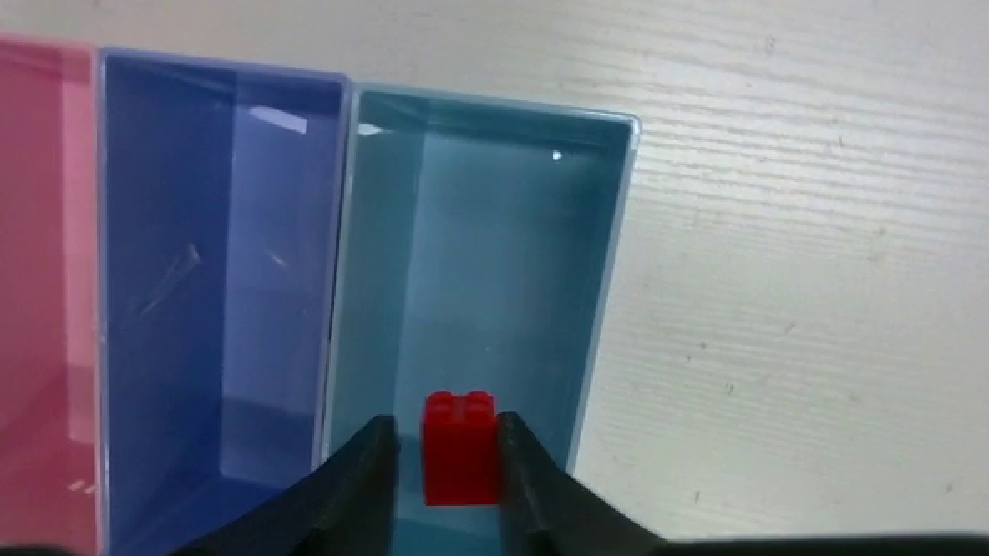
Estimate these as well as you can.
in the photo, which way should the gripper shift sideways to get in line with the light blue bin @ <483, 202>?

right

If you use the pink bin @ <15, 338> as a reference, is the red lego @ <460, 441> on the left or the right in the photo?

right

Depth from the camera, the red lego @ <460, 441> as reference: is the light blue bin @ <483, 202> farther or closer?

farther

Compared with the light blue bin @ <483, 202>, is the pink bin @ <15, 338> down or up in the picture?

down

